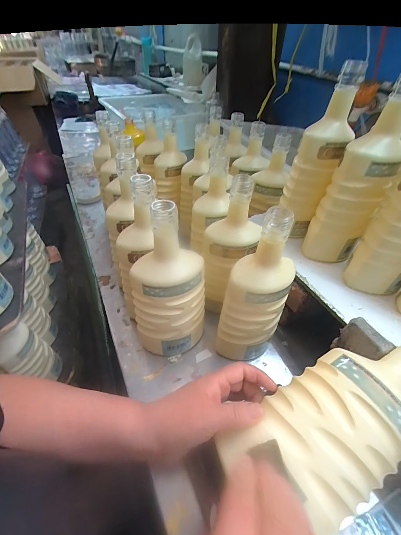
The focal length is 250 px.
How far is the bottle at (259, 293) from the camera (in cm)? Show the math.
Opposite edges: (286, 208), (233, 359)
True size ~ 22.5 cm
Apparent size = sqrt((286 - 233)**2 + (359 - 208)**2) = 160 px
Depth = focal length * true size / apparent size = 250 * 22.5 / 160 = 35.2 cm
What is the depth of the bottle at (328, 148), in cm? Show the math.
Opposite edges: (365, 62), (291, 210)
True size ~ 26.4 cm
Apparent size = sqrt((365 - 291)**2 + (210 - 62)**2) = 165 px
Depth = focal length * true size / apparent size = 250 * 26.4 / 165 = 40.0 cm
